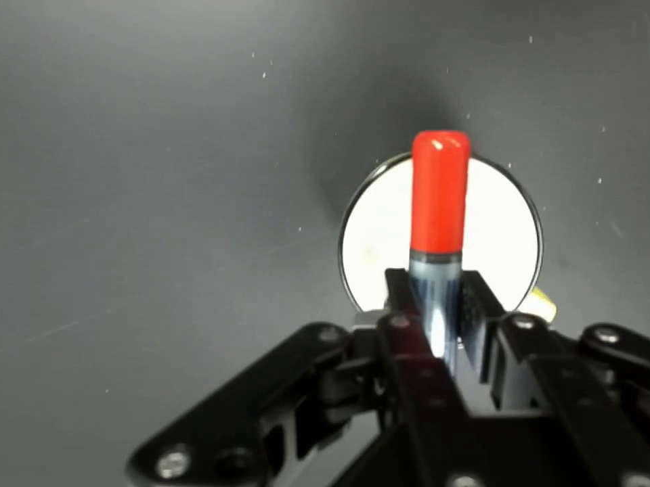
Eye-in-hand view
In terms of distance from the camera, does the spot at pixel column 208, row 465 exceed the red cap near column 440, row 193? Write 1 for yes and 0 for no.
0
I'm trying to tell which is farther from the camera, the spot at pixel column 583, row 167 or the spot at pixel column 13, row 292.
The spot at pixel column 13, row 292
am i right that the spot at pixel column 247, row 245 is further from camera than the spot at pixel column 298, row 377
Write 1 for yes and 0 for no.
1
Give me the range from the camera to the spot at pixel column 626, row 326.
About 32.3 cm
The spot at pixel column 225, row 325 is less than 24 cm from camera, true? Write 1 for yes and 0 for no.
0
